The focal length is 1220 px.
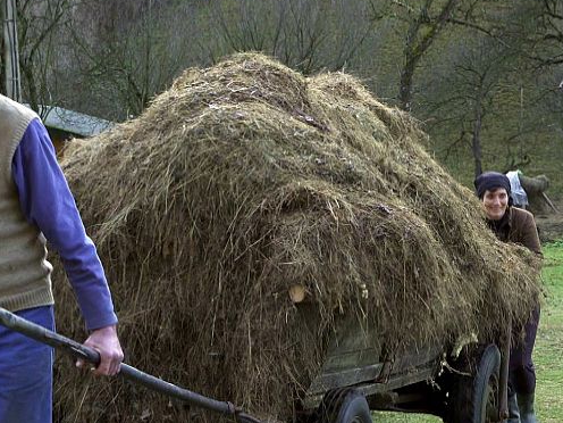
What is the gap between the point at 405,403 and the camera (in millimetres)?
7508

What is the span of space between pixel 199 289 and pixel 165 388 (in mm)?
957

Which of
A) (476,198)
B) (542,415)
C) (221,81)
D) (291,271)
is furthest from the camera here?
(542,415)

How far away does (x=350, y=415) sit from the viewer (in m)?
5.73

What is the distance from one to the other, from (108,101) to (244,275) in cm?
2952

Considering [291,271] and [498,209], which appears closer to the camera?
[291,271]

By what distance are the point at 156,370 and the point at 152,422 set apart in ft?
0.76

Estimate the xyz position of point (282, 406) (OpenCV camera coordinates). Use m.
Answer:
(0.00, 0.86, 5.35)

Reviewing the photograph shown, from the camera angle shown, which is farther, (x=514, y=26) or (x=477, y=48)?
(x=477, y=48)

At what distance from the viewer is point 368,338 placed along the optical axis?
5851 millimetres

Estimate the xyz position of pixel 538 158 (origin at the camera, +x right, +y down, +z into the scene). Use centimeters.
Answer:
(1174, -241, 5652)

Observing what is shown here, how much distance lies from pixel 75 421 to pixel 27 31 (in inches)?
1094

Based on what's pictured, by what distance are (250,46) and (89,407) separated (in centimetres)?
2985

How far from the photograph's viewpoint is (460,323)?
6.67 metres

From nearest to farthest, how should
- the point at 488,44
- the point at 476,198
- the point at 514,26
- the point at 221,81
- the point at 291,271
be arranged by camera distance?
the point at 291,271 → the point at 221,81 → the point at 476,198 → the point at 514,26 → the point at 488,44

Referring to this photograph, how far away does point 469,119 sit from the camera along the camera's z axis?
49.3 m

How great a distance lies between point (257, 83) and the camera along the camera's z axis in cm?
622

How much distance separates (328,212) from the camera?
5.43m

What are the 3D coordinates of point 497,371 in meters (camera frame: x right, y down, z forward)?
(1.39, 1.03, 7.93)

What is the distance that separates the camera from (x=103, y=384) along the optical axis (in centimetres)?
540

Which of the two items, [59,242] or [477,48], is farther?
[477,48]

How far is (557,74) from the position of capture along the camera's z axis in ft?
153

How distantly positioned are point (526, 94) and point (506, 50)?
1964 centimetres
